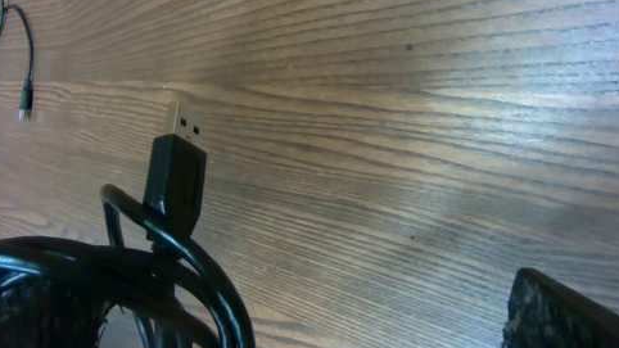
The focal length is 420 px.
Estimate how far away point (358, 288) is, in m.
0.26
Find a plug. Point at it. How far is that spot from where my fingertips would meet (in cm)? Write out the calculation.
Where the fingertips would meet: pixel (312, 288), depth: about 9.5 cm
Plug: pixel (172, 195), depth: about 11.6 cm
Forward = object depth - fingertip depth = 11.6 - 9.5 = 2.1 cm
Right of the fingertips: about -3.9 cm
Down from the fingertips: about -1.8 cm
Distance = sqrt(forward^2 + right^2 + down^2) = sqrt(2.1^2 + (-3.9)^2 + (-1.8)^2) = 4.8 cm
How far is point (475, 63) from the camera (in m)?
0.22
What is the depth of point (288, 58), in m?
0.28
